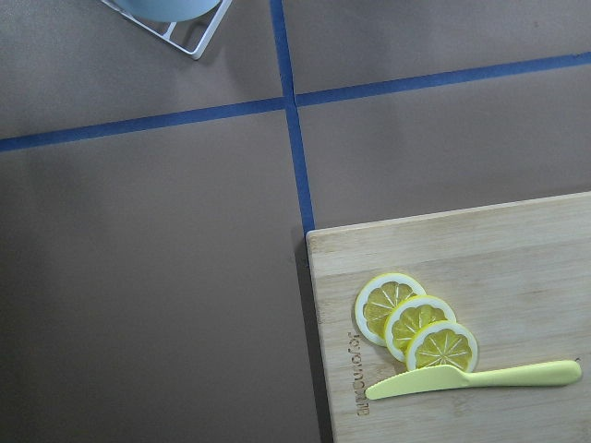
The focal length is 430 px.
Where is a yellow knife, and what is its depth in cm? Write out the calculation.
Pixel: (560, 373)
Edges: (372, 384), (579, 369)
Apparent size = sqrt((579 - 372)**2 + (384 - 369)**2) = 208 px
Actual size ~ 16.9 cm
Distance from the camera = focal length * actual size / apparent size = 430 * 16.9 / 208 = 34.9 cm
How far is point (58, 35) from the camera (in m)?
0.348
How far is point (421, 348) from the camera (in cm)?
33.9
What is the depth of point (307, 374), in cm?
36.4
